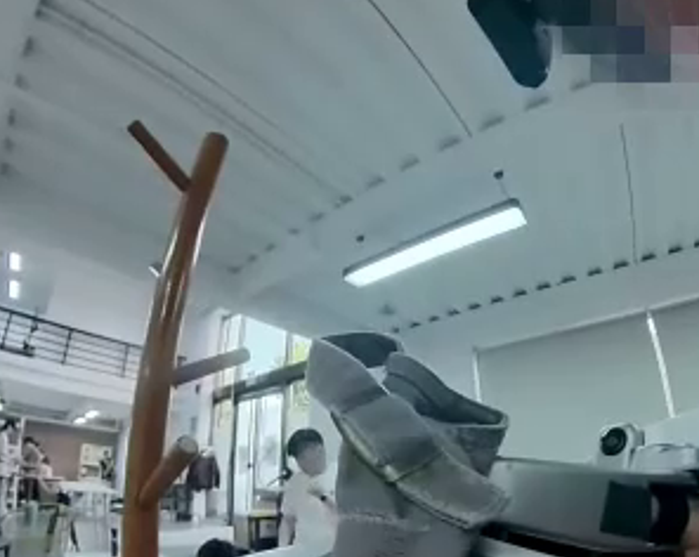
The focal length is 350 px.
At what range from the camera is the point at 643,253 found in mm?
2480

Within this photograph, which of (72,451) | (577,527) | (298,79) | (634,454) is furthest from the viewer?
(72,451)

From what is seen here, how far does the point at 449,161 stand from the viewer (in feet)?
6.424

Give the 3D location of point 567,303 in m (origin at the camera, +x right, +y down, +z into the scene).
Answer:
(2.021, 0.164, 2.960)

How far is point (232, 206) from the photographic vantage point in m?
2.373

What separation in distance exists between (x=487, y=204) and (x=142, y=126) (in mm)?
2187

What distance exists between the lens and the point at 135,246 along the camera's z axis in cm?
255.6

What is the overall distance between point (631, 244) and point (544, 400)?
1.600 meters

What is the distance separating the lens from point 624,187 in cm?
194.0

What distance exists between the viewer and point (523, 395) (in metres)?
3.017

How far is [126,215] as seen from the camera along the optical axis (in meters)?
2.409

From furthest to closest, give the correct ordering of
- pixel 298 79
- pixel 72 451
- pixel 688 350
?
pixel 72 451 → pixel 688 350 → pixel 298 79

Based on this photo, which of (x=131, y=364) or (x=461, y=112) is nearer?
(x=461, y=112)

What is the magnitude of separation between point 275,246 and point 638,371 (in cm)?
325.1

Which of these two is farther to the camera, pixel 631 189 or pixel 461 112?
pixel 631 189

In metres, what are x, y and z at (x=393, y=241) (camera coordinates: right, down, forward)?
(0.317, -0.274, 2.646)

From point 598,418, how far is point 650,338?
0.877 metres

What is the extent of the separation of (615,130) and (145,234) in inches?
122.69

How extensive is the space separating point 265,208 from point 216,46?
1080mm

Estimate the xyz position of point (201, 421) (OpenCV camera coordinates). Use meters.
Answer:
(-2.418, 2.184, 5.259)

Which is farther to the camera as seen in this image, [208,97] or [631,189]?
[631,189]

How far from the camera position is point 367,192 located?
2.258 metres

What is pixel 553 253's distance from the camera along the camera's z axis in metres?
2.648
